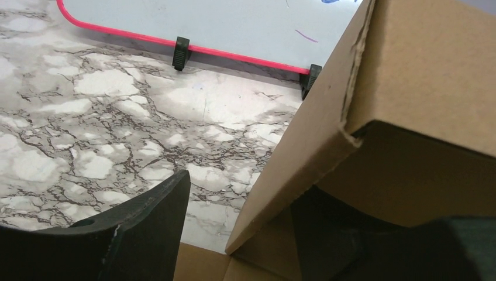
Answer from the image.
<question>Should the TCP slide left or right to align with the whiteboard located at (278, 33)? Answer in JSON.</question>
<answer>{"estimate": "right"}</answer>
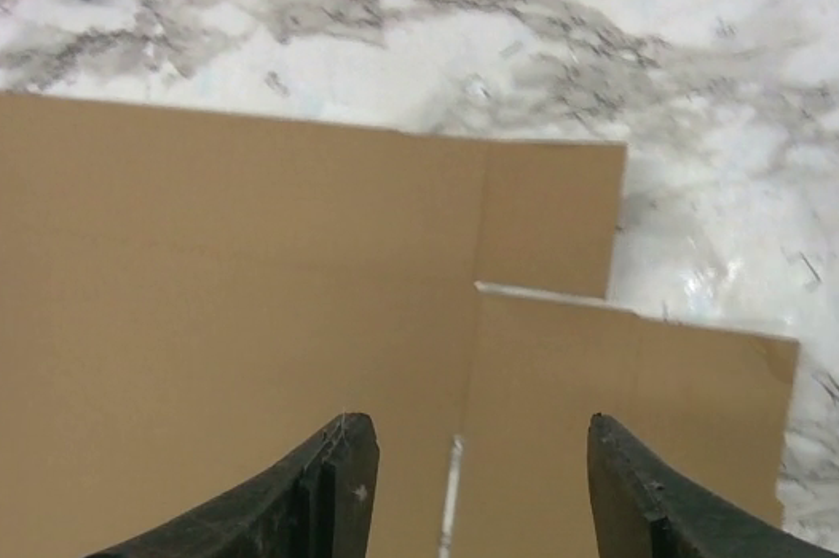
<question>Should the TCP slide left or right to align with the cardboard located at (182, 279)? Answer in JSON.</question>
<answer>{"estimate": "left"}</answer>
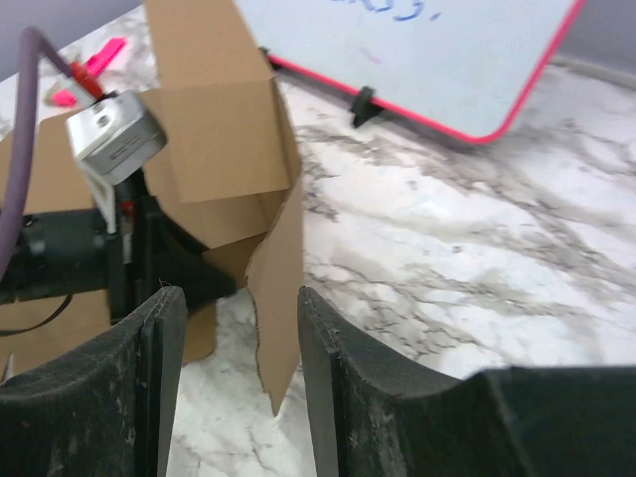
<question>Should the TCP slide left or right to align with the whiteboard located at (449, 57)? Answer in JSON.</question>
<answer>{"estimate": "right"}</answer>
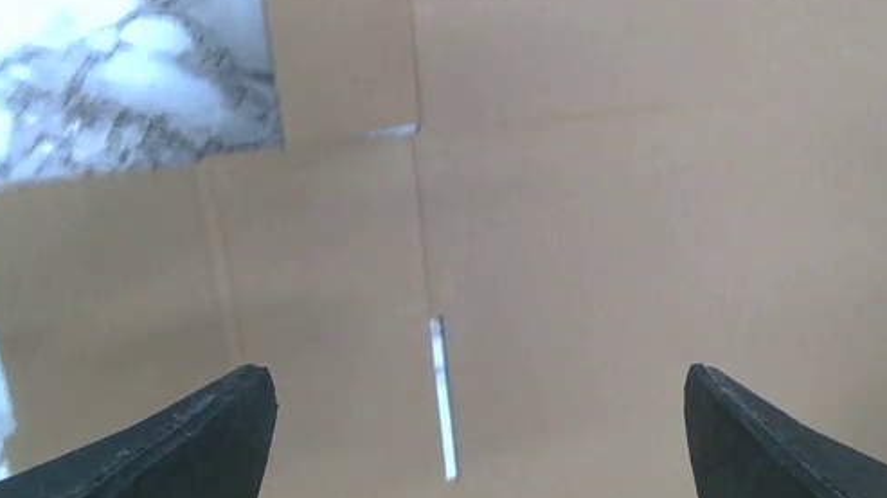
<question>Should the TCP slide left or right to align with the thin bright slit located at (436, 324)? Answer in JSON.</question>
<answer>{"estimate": "left"}</answer>
